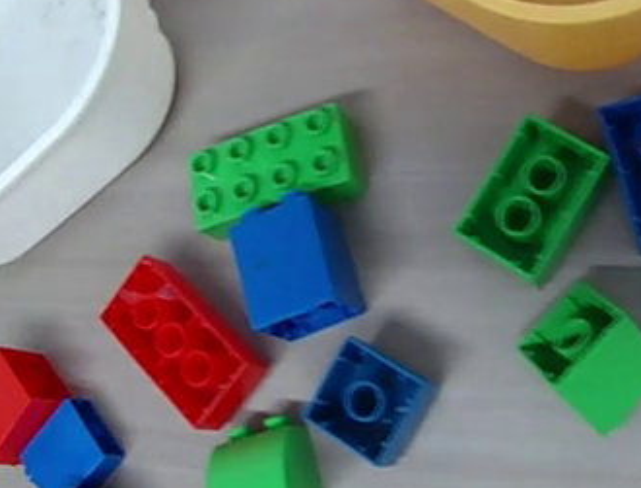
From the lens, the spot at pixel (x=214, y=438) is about 30.4 cm away.
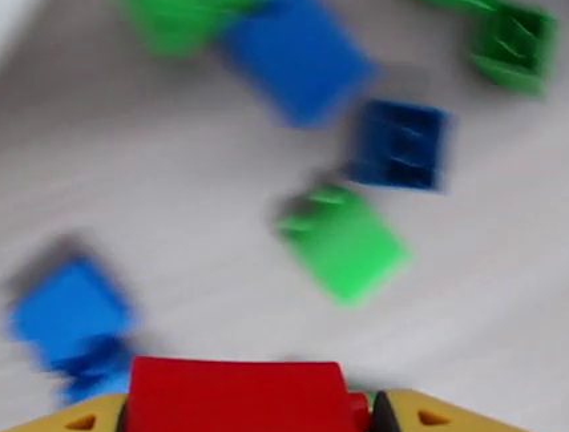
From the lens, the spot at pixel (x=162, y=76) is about 19.7 cm away.
